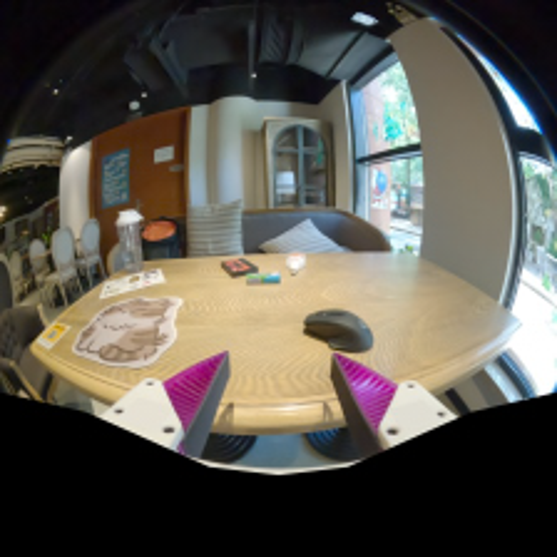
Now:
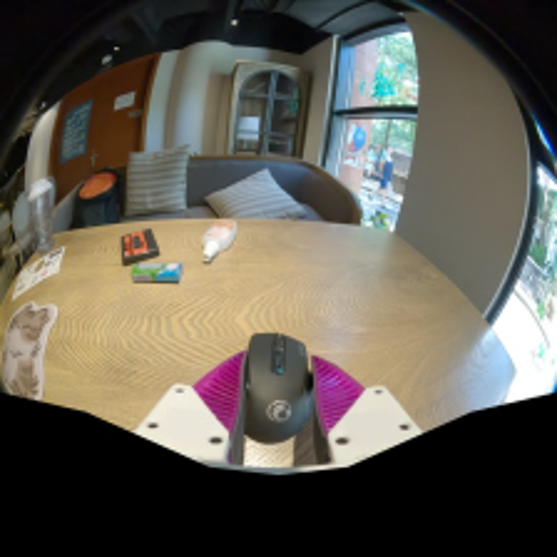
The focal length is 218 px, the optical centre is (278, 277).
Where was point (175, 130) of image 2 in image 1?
[218, 186]
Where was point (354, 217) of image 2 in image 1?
[385, 248]
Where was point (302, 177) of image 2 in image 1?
[338, 224]
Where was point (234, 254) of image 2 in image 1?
[309, 270]
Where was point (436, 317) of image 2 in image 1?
[443, 293]
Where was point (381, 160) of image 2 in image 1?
[402, 198]
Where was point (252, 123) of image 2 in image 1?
[287, 177]
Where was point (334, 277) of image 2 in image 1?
[374, 278]
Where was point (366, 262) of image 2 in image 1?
[394, 270]
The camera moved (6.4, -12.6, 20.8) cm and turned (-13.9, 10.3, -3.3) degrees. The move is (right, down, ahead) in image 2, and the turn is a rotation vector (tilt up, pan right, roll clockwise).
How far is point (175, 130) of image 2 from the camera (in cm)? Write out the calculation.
Same point in image 1: (218, 186)
Lens distortion: too large to triangulate
Depth ~ 183.6 cm
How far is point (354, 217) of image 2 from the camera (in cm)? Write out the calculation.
Same point in image 1: (385, 248)
Lens distortion: too large to triangulate
Depth ~ 108.7 cm
